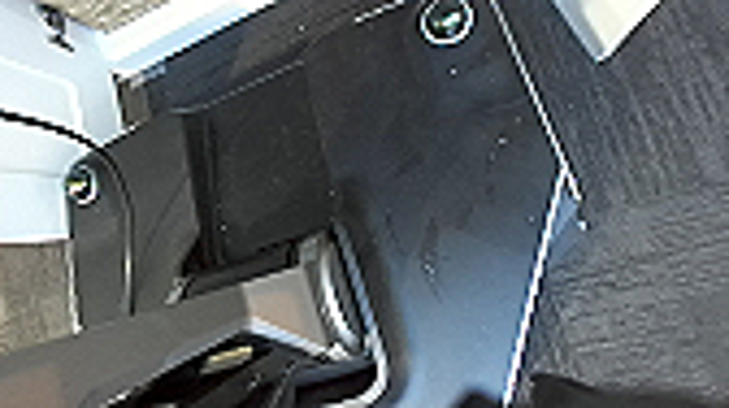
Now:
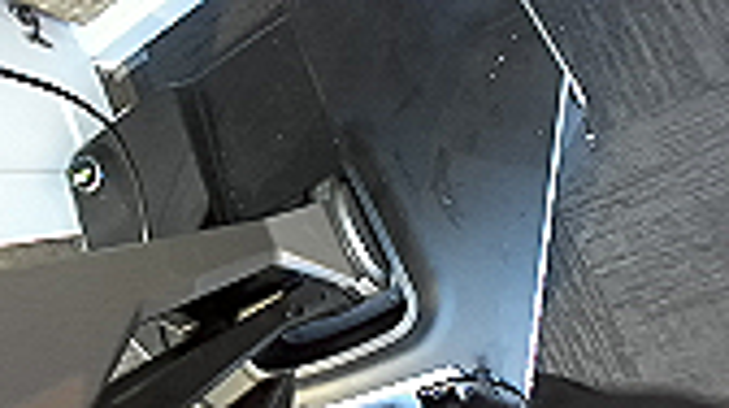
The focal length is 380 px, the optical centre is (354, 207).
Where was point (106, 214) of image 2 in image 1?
[96, 227]
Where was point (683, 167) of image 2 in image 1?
[674, 259]
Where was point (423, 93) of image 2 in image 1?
[422, 161]
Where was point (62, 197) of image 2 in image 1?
[56, 201]
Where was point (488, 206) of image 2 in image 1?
[471, 284]
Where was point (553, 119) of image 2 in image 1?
[545, 211]
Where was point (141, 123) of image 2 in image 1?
[142, 144]
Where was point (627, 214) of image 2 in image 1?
[614, 297]
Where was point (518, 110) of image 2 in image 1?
[513, 194]
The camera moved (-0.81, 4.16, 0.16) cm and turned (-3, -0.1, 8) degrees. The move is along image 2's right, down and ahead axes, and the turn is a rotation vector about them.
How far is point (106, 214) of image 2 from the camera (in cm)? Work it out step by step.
In image 1: (96, 227)
Lens distortion: small
Without the rotation = (96, 227) rotated by (3, 0.1, -8) degrees = (102, 243)
Parallax in y = 243 - 214 = 29 px
Pixels from centre = 243 - 207 = 36 px
Depth = (focal length × move down - pixels from centre × move ahead) / parallax = (380 × 4.16 - 36 × 0.16) / 29 = (1580.8 - 5.76) / 29 = 1575.04 / 29 = 54.3 cm
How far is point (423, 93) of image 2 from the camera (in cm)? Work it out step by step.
In image 1: (422, 161)
Lens distortion: small
Without the rotation = (422, 161) rotated by (3, 0.1, -8) degrees = (415, 132)
Parallax in y = 132 - 93 = 39 px
Pixels from centre = 132 - 207 = -75 px
Depth = (focal length × move down - pixels from centre × move ahead) / parallax = (380 × 4.16 - (-75) × 0.16) / 39 = (1580.8 - (-12)) / 39 = 1592.8 / 39 = 40.8 cm
